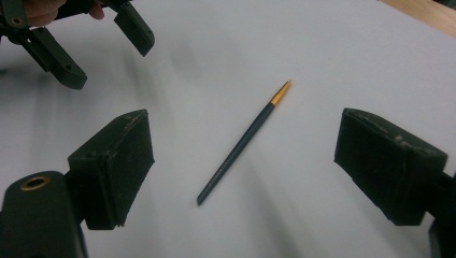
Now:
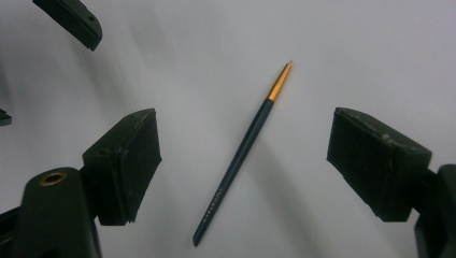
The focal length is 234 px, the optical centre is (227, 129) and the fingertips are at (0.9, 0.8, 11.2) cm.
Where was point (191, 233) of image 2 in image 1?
[196, 196]
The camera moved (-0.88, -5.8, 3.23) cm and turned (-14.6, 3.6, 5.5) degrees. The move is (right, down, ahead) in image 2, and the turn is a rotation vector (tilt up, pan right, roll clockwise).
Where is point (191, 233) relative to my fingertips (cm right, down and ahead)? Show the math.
In image 1: (196, 196)
Lens distortion: small
Corrected for the turn = (196, 196) rotated by (14.6, -3.6, -5.5) degrees = (186, 138)
Disparity in y = 138 - 233 = -95 px
Pixels from centre = 138 - 129 = 9 px
Depth = (focal length · move down - pixels from centre · move ahead) / disparity = (234 · (-5.8) - 9 · 3.23) / (-95) = (-1357.2 - 29.07) / (-95) = -1386.27 / (-95) = 14.6 cm
Right of the camera = (x - centre x) · depth / focal length = (191 - 227) · 14.6 / 234 = -2.2 cm
Down from the camera = (y - centre y) · depth / focal length = (233 - 129) · 14.6 / 234 = 6.5 cm
Offset = (right, down, depth) - fingertips = (-2.2, 6.5, 14.6) - (0.9, 0.8, 11.2) = (-3.1, 5.7, 3.4) cm
Would the fingertips close on that exact spot? no
